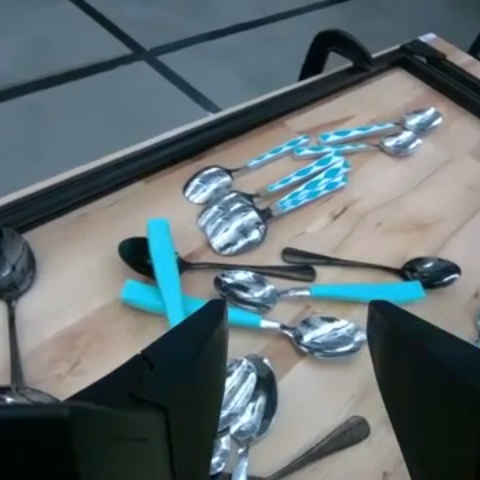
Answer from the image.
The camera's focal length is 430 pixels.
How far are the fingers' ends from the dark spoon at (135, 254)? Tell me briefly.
The Euclidean distance from the gripper fingertips to the dark spoon at (135, 254) is 25.4 cm.
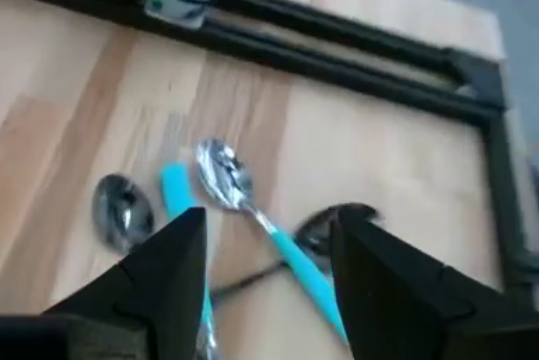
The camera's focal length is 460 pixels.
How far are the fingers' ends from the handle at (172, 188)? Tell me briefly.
The Euclidean distance from the gripper fingertips to the handle at (172, 188) is 22.5 cm.
